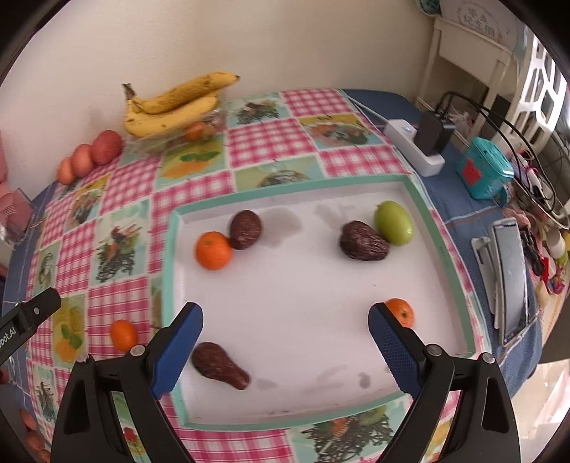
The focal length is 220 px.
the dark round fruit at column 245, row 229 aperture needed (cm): 3.3
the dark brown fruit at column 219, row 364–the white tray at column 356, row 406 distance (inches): 4.7
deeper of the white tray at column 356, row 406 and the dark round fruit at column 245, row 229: dark round fruit
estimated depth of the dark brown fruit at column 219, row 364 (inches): 5.9
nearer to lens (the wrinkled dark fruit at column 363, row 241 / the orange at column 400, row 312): orange
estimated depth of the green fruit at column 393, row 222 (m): 0.196
